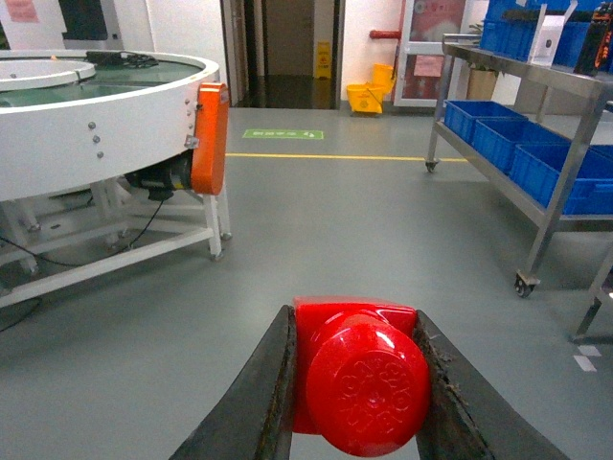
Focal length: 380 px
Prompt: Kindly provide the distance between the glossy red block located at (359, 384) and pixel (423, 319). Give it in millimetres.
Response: Best guess: 19 mm.

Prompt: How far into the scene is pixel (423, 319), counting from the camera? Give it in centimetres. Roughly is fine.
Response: It's roughly 8 cm from the lens.

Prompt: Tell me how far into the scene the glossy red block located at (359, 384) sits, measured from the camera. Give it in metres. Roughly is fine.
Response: I'd say 0.07 m.

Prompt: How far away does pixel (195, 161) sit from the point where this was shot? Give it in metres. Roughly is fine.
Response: It's about 1.50 m away.

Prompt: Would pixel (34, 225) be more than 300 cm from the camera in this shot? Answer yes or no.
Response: no

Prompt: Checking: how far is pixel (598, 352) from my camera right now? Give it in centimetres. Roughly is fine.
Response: Pixel (598, 352) sits about 145 cm away.

